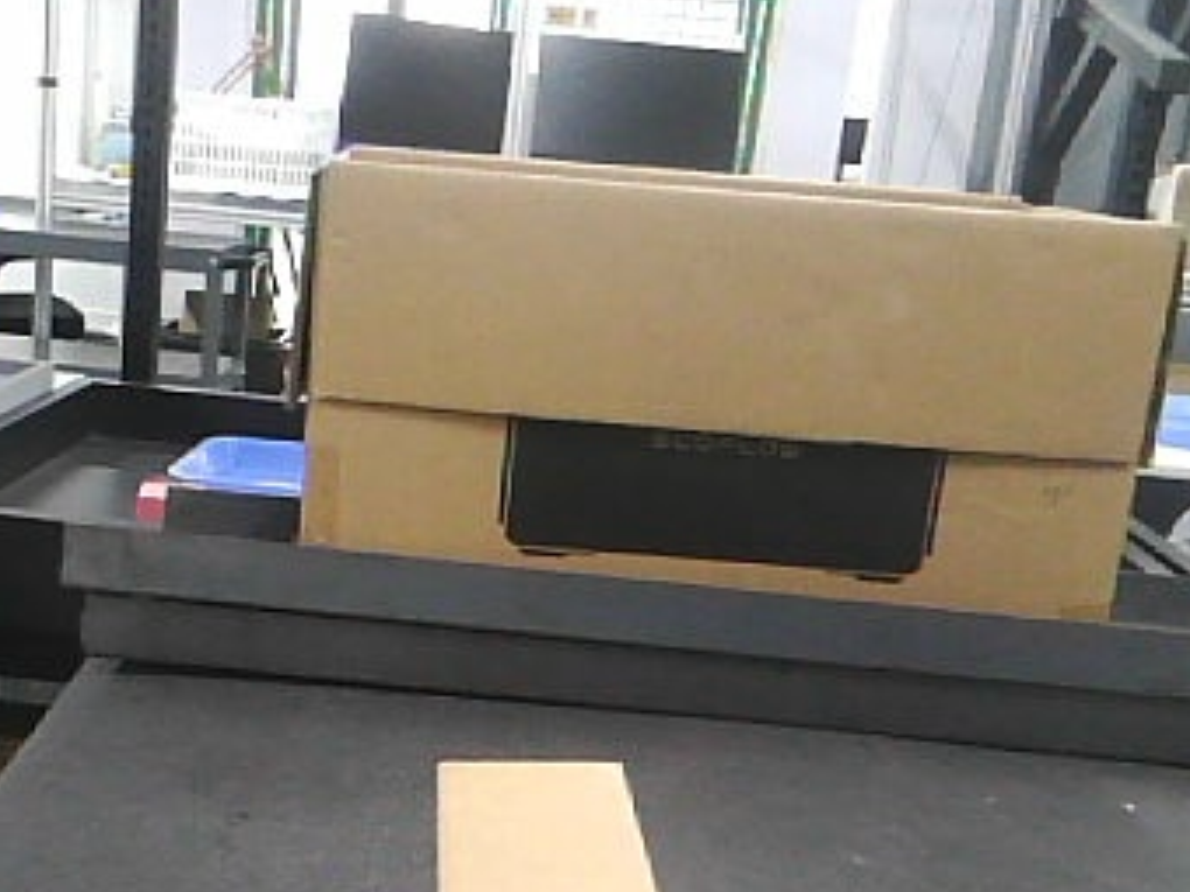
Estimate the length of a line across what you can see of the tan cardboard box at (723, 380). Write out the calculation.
Real size ≈ 47.0 cm
Endpoints: (310, 343), (1150, 419)
Apparent size = √((1150 − 310)² + (419 − 343)²) = 843 px
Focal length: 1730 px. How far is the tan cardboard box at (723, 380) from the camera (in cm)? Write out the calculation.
Distance = focal length × real size ÷ apparent size = 1730 × 47.0 ÷ 843 = 96.5 cm
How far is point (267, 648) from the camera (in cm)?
95.7
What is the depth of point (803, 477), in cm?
97.4
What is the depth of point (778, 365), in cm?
95.7
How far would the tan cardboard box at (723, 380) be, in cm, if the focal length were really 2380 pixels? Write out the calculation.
Distance = focal length × real size ÷ apparent size = 2380 × 47.0 ÷ 843 = 132.7 cm
